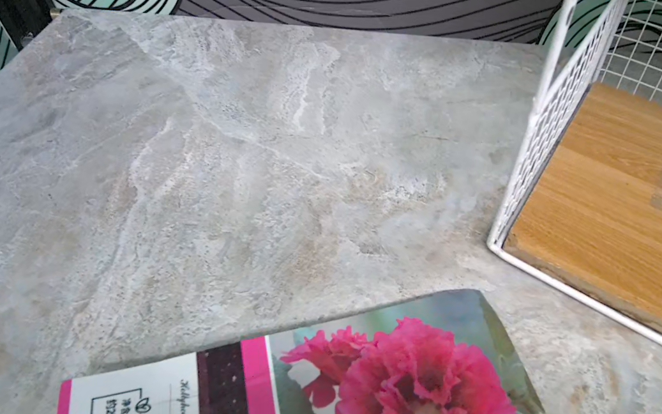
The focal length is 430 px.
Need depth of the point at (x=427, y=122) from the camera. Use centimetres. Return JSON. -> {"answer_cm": 29.8}
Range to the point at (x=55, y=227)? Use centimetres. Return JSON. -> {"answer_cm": 25.8}
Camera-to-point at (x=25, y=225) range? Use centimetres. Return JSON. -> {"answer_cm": 26.1}
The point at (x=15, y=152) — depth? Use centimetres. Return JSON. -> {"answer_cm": 30.0}
